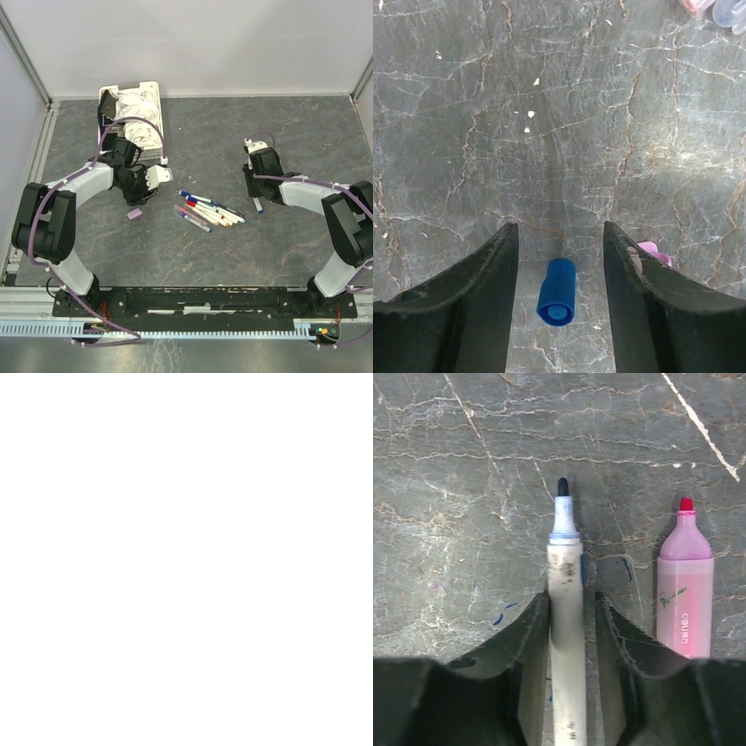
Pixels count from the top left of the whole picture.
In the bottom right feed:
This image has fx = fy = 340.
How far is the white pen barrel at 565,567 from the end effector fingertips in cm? 2.0 cm
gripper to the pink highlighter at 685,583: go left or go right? right
